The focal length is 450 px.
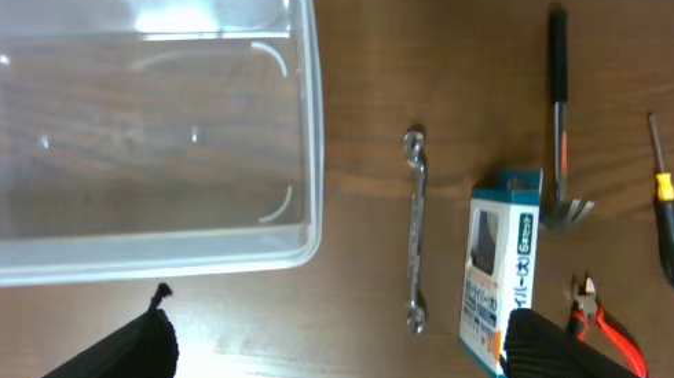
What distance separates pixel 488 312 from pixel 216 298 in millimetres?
212

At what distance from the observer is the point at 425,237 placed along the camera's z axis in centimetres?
37.5

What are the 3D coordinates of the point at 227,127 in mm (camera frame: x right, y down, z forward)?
(-89, -51, 364)

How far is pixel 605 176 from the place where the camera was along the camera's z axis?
38.2 centimetres

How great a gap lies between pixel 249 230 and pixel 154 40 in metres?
0.172

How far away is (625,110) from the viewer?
0.382 m

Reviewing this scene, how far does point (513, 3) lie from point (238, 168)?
0.270 metres

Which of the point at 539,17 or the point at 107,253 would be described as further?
the point at 539,17

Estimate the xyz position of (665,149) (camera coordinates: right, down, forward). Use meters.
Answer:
(0.286, -0.035, 0.385)

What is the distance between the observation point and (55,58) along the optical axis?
0.354 metres

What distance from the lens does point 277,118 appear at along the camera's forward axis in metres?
0.366

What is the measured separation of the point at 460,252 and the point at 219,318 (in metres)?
0.207

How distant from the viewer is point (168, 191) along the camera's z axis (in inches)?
14.25

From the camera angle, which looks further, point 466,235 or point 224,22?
point 466,235

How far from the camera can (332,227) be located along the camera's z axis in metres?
0.371

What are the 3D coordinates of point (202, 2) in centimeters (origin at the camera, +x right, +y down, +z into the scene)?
(-9.3, -12.9, 30.5)

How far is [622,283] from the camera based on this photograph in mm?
385

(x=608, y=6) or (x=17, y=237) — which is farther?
(x=608, y=6)

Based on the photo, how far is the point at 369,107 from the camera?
0.370 m

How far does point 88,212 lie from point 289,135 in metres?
0.173

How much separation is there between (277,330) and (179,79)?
22.1 centimetres
